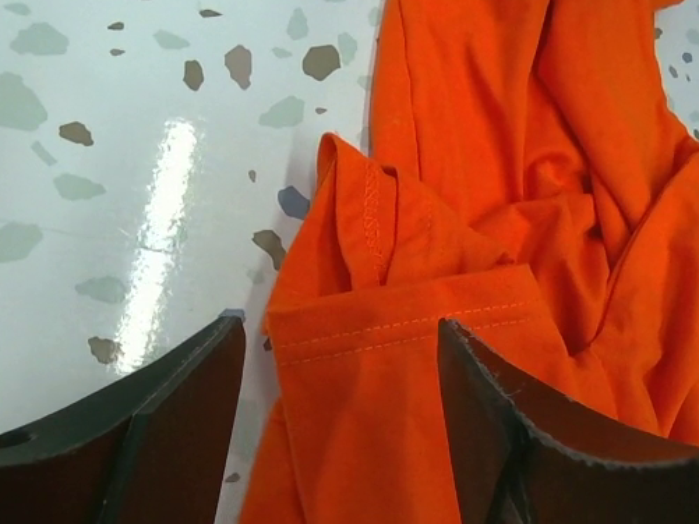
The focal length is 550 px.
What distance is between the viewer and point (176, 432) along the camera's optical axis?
98 millimetres

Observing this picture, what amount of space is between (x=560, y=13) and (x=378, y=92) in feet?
0.36

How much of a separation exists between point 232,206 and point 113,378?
0.252 ft

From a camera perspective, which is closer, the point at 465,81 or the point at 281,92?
the point at 281,92

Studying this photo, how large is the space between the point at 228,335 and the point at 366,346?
61 millimetres

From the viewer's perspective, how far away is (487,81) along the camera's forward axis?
255 millimetres

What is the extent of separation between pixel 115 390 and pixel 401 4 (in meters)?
0.23

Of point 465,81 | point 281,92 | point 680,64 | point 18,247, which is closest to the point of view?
point 18,247

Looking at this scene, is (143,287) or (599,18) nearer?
(143,287)

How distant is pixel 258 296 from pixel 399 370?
2.61 inches

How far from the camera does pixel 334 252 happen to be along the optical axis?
0.20 metres

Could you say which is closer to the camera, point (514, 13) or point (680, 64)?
point (514, 13)

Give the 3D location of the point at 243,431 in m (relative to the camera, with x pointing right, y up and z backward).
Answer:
(-0.039, -0.062, -0.204)

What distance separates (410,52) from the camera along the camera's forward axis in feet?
0.82

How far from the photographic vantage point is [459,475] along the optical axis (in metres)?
0.12

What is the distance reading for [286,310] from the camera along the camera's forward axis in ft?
0.59

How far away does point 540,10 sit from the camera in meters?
0.26

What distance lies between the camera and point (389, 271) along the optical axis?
7.84 inches

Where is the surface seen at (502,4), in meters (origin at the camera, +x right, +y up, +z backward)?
(0.077, 0.129, -0.263)

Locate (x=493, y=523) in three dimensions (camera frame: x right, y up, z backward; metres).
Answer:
(0.024, -0.043, -0.089)

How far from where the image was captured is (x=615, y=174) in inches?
10.19

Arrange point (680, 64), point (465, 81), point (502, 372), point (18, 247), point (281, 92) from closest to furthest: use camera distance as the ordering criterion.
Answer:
point (502, 372) < point (18, 247) < point (281, 92) < point (465, 81) < point (680, 64)

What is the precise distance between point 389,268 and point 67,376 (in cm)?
11.8
